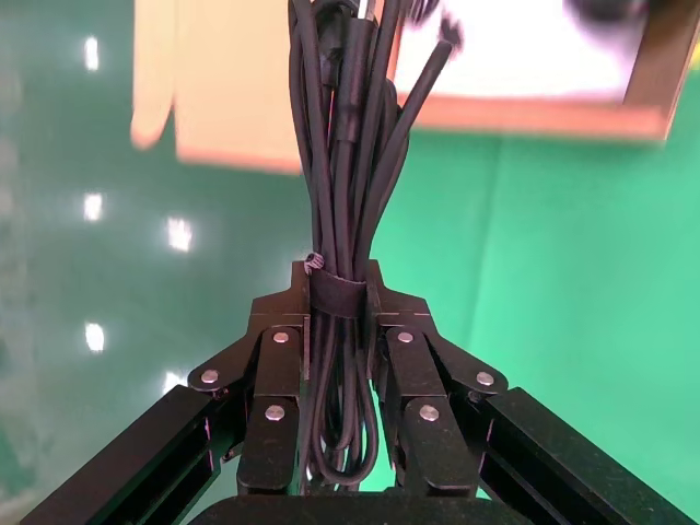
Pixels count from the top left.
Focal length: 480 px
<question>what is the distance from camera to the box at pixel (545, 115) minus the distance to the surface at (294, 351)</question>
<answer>6.8 inches</answer>
